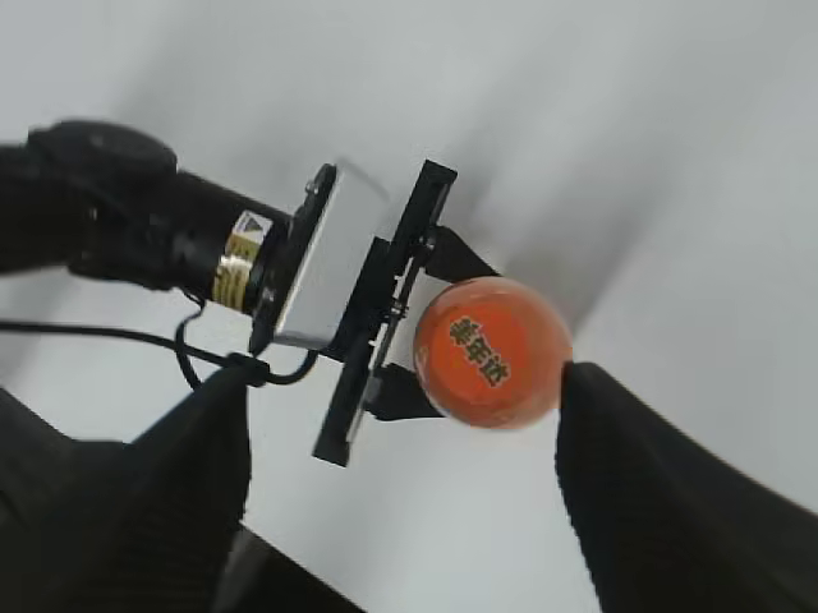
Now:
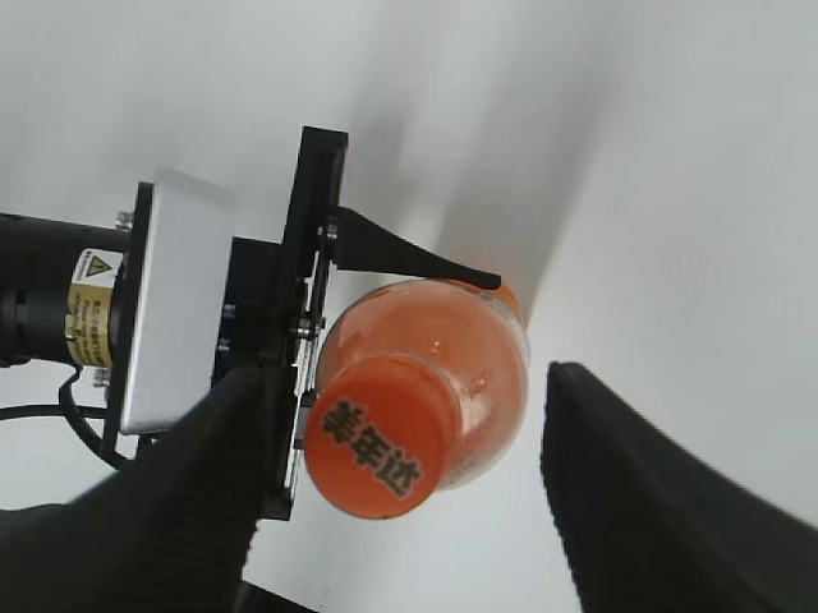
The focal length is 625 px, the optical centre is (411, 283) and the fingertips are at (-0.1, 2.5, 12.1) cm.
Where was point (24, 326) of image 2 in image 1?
[187, 257]
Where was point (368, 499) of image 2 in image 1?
[470, 385]
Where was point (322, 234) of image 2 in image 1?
[422, 243]
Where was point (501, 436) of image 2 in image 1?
[533, 411]
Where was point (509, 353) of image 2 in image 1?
[563, 343]
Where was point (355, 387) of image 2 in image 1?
[476, 310]
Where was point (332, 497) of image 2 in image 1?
[446, 379]
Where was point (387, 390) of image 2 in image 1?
[498, 314]
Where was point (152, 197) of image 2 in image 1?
[336, 175]
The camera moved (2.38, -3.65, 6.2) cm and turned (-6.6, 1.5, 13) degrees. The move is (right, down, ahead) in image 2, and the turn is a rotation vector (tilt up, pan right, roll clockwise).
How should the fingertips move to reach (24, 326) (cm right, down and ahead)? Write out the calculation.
Same point in image 1: (187, 257)
Lens distortion: small
Corrected for the turn = (187, 257) rotated by (6.6, -1.5, -13) degrees = (159, 238)
Shift in x = 159 - 24 = 135 px
Pixels from centre = 159 - 411 = -252 px
Depth = (focal length * move right - pixels from centre * move ahead) / shift = (625 * 2.38 - (-252) * 6.2) / 135 = (1487.5 - (-1562.4)) / 135 = 3049.9 / 135 = 22.6 cm
Right of the camera: about -13.8 cm
Down from the camera: about 1.5 cm
Offset = (right, down, depth) - fingertips = (-13.8, 1.5, 22.6) - (-0.1, 2.5, 12.1) = (-13.7, -1.0, 10.5) cm
Between the fingers? no
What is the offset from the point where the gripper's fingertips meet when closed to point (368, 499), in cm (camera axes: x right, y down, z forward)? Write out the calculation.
Same point in image 1: (470, 385)
Lens distortion: small
Corrected for the turn = (470, 385) rotated by (6.6, -1.5, -13) degrees = (466, 299)
Shift in y = 299 - 499 = -200 px
Pixels from centre = 299 - 283 = 16 px
Depth = (focal length * move down - pixels from centre * move ahead) / shift = (625 * (-3.65) - 16 * 6.2) / (-200) = (-2281.25 - 99.2) / (-200) = -2380.45 / (-200) = 11.9 cm
Right of the camera = (x - centre x) * depth / focal length = (368 - 411) * 11.9 / 625 = -0.8 cm
Down from the camera = (y - centre y) * depth / focal length = (499 - 283) * 11.9 / 625 = 4.1 cm
Offset = (right, down, depth) - fingertips = (-0.8, 4.1, 11.9) - (-0.1, 2.5, 12.1) = (-0.7, 1.6, -0.2) cm
Between the fingers? maybe
